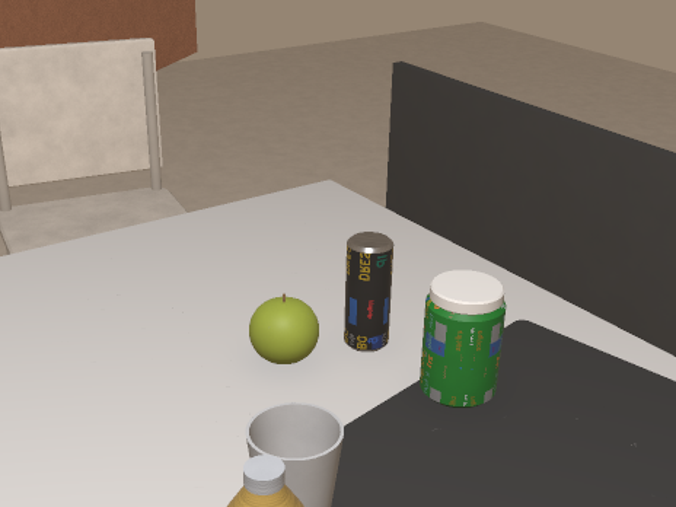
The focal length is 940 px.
The camera is separated from the can seen at (367, 290) by 41.5 inches.
Straight-line distance, the surface at (405, 117) to the surface at (375, 350): 25.1 inches.
The Euclidean distance from the cup seen at (297, 440) to the can seen at (367, 290) measures 10.7 inches.
Seen from the camera, the surface at (362, 334) lies at a depth of 42.5 inches.
From the viewpoint of this photo, the cup seen at (297, 440) is 32.3 inches away.
The camera is separated from the jar seen at (462, 338) by 37.3 inches.
From the lens, the surface at (271, 327) is about 40.3 inches away.
